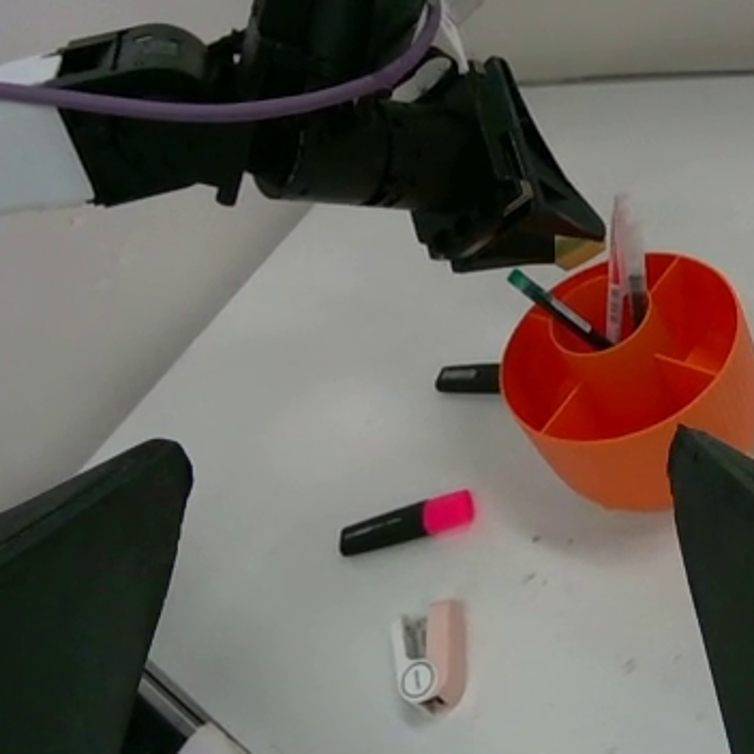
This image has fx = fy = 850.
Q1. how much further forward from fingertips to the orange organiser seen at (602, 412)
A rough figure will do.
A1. 8 in along the approach axis.

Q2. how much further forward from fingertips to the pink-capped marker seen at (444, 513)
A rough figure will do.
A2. 8 in along the approach axis.

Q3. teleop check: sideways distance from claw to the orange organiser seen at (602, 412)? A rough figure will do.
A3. It's 4 in right.

